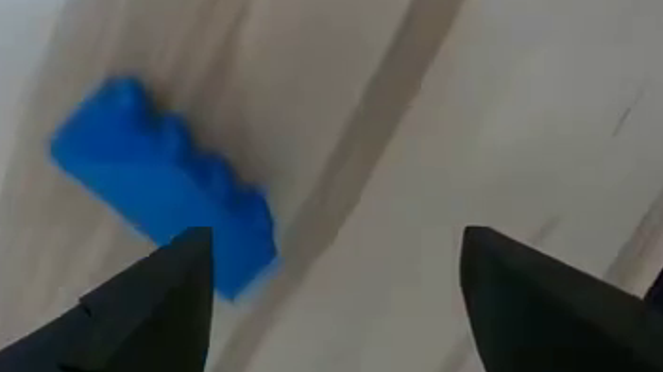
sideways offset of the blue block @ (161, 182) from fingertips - left: 3.7 cm
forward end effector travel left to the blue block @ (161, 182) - 3.5 cm
